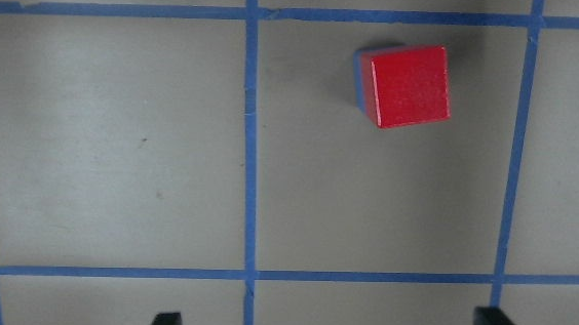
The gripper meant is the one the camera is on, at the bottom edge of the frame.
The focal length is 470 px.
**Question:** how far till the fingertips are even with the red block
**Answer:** approximately 167 mm

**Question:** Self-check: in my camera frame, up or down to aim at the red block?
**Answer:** up

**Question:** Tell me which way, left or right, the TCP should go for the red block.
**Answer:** right

